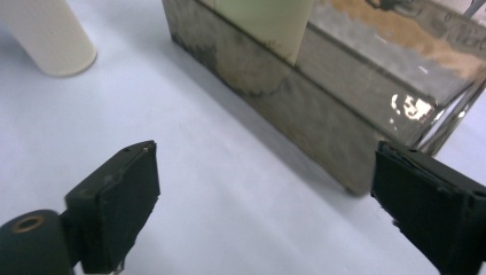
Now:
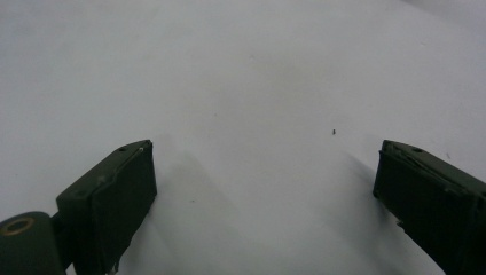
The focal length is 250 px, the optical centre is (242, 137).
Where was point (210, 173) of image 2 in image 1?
out of view
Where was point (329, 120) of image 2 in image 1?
out of view
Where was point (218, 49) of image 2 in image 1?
[183, 262]
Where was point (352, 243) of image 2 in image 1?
out of view
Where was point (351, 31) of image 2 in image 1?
[292, 247]
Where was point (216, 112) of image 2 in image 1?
out of view
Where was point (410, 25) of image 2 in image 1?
[340, 243]
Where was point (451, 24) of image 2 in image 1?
[371, 245]
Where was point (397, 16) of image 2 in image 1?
[331, 231]
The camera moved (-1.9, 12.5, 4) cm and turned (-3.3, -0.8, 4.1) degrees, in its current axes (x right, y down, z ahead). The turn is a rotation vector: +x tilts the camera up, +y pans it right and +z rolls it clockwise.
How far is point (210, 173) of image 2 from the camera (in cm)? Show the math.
In image 1: out of view, so can't triangulate
Depth by eye: about 10.2 cm
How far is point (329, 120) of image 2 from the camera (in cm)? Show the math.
In image 1: out of view, so can't triangulate
Depth by eye: about 11.3 cm
